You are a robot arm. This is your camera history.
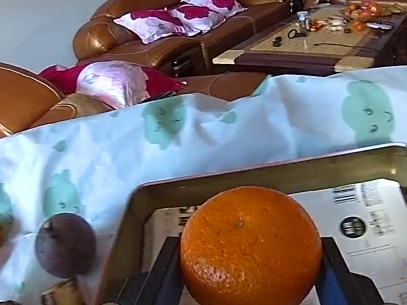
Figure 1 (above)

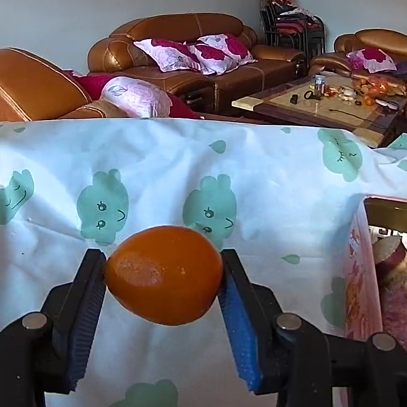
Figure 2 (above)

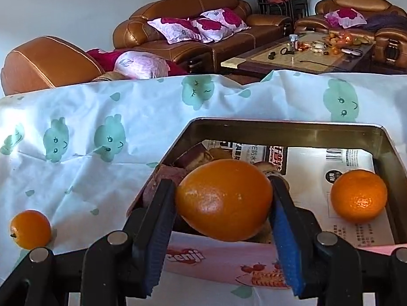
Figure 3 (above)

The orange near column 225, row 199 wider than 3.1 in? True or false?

false

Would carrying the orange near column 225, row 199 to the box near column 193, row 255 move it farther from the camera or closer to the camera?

farther

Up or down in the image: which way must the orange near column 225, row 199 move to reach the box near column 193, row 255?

down

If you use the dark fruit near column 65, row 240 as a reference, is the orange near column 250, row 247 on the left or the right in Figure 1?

right

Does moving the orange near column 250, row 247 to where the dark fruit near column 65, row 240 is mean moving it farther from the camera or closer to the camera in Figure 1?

farther

